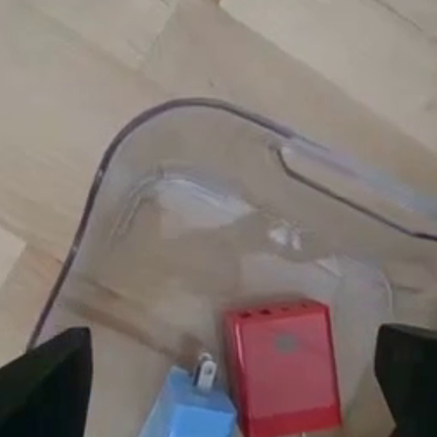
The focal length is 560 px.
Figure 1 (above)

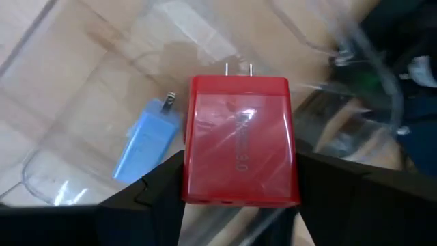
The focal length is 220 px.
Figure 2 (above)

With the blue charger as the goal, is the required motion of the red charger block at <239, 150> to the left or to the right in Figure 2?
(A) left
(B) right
A
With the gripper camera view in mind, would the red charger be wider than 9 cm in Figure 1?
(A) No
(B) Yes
A
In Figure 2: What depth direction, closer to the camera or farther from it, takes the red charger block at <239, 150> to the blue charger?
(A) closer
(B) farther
B
